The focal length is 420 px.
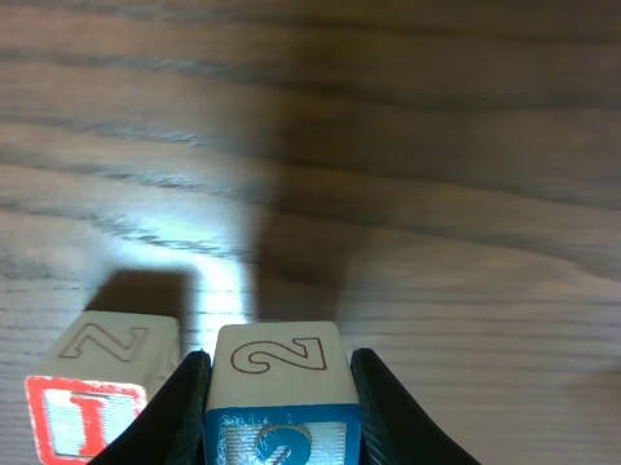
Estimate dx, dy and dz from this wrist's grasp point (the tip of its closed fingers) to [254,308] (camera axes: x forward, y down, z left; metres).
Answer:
(0.029, -0.012, 0.009)

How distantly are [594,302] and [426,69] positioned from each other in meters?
0.084

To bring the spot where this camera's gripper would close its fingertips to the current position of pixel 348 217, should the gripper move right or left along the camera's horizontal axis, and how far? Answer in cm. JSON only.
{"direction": "right", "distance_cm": 1.8}

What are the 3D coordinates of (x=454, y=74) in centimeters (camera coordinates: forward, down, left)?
(10.4, -3.8, -3.5)

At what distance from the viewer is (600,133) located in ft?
0.362

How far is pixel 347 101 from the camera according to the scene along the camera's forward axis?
0.105 m

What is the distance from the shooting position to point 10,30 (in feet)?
0.313

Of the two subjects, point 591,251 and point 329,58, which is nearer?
point 329,58

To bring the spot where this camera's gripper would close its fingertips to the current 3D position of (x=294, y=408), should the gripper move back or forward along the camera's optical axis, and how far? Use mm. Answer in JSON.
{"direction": "back", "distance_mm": 17}

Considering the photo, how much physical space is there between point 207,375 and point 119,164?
2.36 inches

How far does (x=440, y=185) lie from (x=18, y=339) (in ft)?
0.443

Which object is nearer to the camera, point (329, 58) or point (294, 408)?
point (294, 408)

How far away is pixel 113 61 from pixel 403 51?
0.231ft

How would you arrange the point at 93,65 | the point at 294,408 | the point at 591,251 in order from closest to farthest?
the point at 294,408 → the point at 93,65 → the point at 591,251

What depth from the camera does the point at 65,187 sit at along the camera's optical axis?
10.9 cm

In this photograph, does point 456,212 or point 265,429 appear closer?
point 265,429

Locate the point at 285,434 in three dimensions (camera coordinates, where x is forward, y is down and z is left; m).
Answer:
(0.078, 0.038, 0.005)

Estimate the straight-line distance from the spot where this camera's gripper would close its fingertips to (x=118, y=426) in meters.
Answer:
0.043

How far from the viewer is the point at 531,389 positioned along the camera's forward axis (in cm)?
13.7

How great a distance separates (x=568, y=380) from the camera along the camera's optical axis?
0.137 meters

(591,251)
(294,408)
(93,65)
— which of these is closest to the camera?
(294,408)

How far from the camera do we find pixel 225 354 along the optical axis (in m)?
0.089

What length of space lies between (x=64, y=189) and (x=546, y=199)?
13.0 centimetres

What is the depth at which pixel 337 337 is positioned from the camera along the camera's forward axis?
0.098 m

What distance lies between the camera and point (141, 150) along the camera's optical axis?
10.7 cm

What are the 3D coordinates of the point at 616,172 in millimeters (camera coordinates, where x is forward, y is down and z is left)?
(114, -16, -78)

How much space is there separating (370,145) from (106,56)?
69mm
